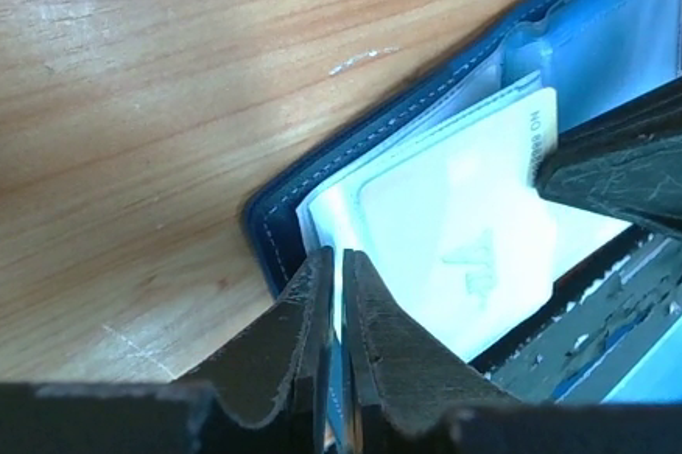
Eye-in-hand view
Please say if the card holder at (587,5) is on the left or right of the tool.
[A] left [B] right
B
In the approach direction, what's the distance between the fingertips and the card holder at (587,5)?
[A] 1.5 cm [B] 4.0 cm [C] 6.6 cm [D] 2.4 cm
C
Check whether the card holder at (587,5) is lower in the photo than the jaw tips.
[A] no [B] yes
A
